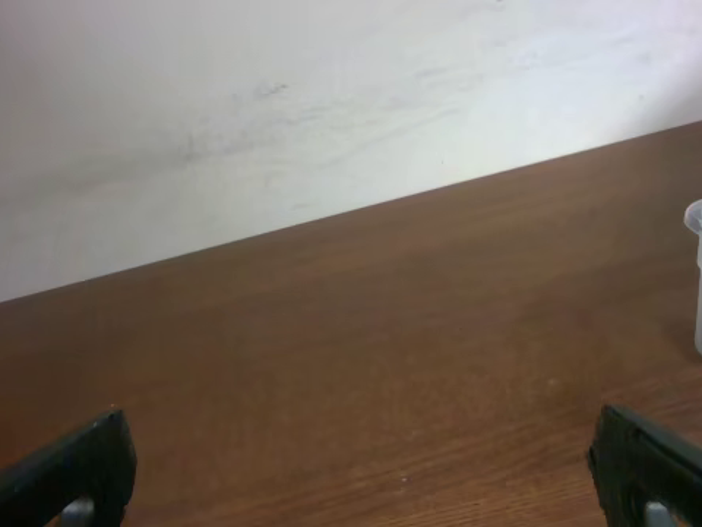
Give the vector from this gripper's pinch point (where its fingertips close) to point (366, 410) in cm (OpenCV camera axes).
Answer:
(0.8, 6.7, 23.1)

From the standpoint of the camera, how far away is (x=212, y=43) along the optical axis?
0.524 m

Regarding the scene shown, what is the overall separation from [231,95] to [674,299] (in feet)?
1.590

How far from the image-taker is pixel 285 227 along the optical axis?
63.2 centimetres

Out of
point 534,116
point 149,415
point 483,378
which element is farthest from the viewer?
point 534,116

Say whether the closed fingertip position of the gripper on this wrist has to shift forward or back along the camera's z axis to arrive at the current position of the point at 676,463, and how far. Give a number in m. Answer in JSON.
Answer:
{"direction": "back", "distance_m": 0.027}

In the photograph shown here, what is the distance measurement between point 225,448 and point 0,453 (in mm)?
200

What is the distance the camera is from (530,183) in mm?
569

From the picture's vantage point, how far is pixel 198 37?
51.9 cm

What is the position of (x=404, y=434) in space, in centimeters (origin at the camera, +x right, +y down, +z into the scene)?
(3.4, 10.9, 30.1)

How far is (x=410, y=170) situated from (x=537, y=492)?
44.0 centimetres

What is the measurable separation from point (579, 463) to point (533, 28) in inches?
19.09

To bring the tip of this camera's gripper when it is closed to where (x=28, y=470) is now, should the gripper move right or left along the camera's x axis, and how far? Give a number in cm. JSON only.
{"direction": "left", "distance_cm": 4.9}

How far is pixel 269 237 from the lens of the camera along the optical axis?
61.7 cm

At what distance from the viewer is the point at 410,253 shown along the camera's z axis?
1.626ft

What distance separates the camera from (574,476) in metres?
0.249

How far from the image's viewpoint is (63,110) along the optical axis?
1.788ft

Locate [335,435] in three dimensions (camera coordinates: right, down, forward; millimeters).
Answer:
(-10, 114, 314)

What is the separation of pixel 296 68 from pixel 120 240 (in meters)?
0.317

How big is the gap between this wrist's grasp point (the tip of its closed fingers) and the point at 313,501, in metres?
0.209

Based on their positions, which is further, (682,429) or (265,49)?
(265,49)

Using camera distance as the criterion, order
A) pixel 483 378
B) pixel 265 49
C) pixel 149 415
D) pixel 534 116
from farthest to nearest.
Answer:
pixel 534 116 > pixel 265 49 > pixel 149 415 > pixel 483 378

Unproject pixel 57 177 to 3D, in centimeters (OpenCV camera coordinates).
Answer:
(-35.3, -10.3, 58.1)

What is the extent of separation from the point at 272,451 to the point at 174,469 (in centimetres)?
6.9

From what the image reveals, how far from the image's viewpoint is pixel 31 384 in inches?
17.98

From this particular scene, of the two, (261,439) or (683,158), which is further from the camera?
(683,158)

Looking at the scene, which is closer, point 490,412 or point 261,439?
point 490,412
